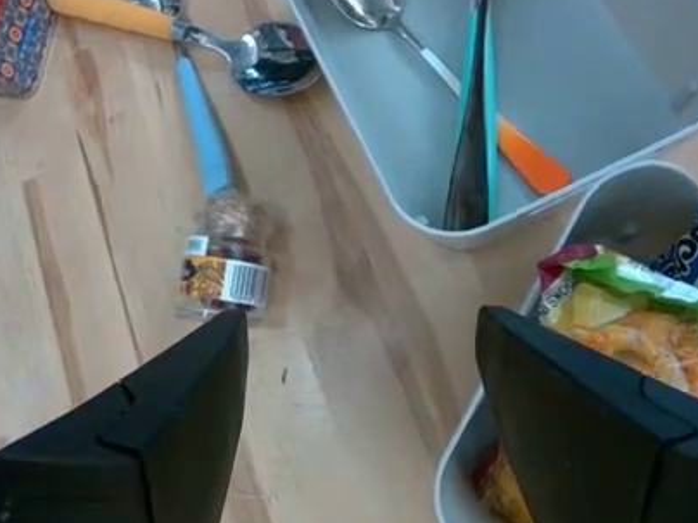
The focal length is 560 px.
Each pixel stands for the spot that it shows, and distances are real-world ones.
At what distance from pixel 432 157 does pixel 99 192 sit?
0.185 meters

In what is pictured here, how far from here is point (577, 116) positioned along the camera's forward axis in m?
0.259

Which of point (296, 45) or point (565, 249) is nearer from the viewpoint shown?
point (565, 249)

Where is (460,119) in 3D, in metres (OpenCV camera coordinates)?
(0.050, -0.064, 0.254)

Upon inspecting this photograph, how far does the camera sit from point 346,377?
26.6cm

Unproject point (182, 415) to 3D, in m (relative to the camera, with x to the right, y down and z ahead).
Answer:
(-0.021, 0.019, 0.069)

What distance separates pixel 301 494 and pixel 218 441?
0.637ft

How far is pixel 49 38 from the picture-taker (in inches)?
13.04

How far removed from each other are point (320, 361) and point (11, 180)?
0.712 ft

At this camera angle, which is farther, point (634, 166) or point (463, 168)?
point (463, 168)

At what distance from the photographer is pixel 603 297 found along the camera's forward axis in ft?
0.513

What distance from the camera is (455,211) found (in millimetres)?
245

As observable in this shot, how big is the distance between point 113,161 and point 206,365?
26.6 cm

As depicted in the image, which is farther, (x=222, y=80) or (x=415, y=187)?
(x=222, y=80)

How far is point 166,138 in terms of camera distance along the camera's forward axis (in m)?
0.305

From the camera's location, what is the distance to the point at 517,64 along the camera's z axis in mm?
268

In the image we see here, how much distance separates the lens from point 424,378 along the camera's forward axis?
25.9 cm

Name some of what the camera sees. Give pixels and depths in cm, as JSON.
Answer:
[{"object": "small spice jar", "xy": [223, 268], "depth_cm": 24.4}, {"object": "grey tray", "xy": [634, 56], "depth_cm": 25.7}, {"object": "white bin", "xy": [600, 220], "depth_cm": 19.0}, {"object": "wooden table", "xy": [30, 264], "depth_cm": 31.1}]
